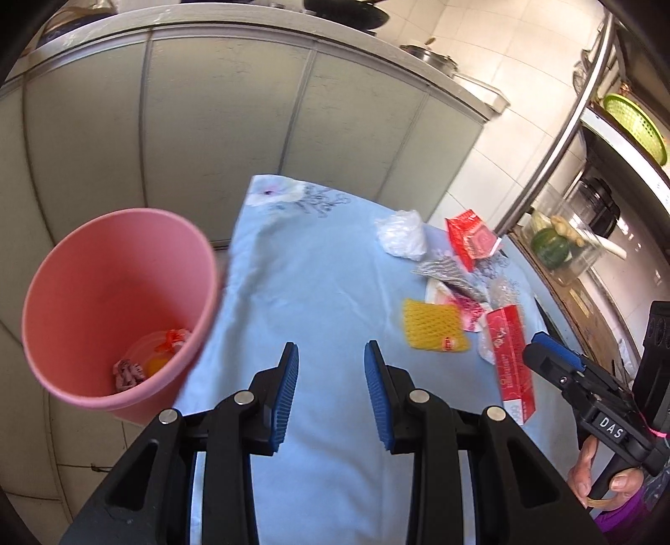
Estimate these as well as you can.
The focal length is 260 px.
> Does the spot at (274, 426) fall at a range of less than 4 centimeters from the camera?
Nope.
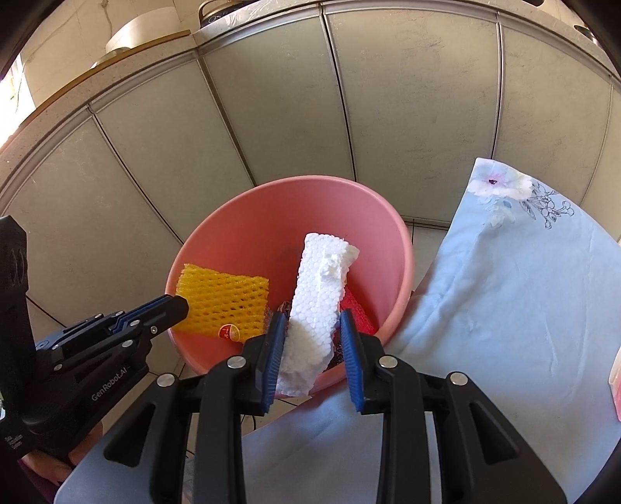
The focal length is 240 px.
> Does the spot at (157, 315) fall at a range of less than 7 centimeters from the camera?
Nope.
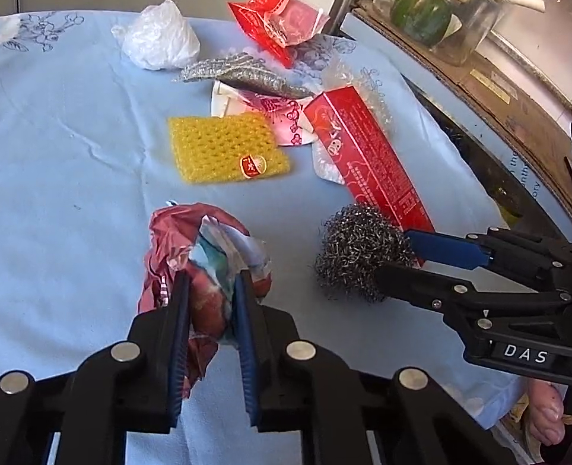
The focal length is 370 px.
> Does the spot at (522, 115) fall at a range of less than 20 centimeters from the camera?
Nope.
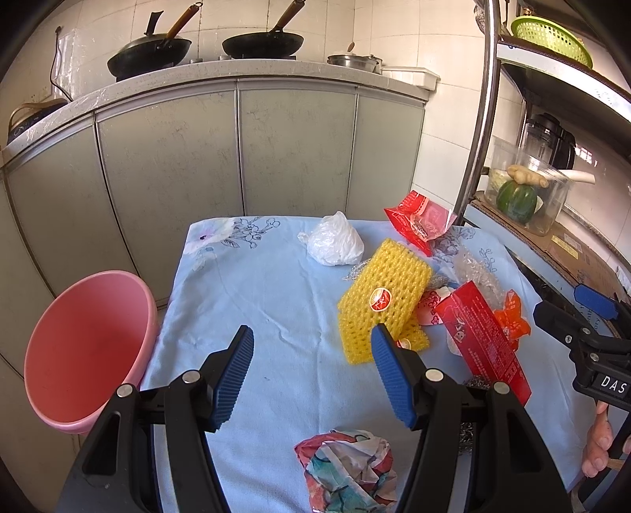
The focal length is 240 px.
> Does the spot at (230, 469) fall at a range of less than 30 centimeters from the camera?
Yep.
